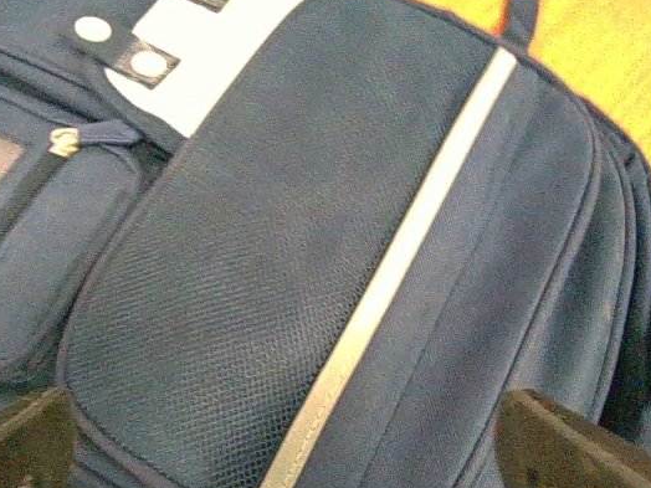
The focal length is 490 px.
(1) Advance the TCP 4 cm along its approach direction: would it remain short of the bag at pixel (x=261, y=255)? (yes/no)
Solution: Yes.
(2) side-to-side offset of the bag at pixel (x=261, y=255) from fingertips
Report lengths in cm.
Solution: left: 0.9
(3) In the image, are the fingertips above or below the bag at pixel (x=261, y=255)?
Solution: Below.
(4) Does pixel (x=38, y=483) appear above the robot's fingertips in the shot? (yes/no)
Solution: No.
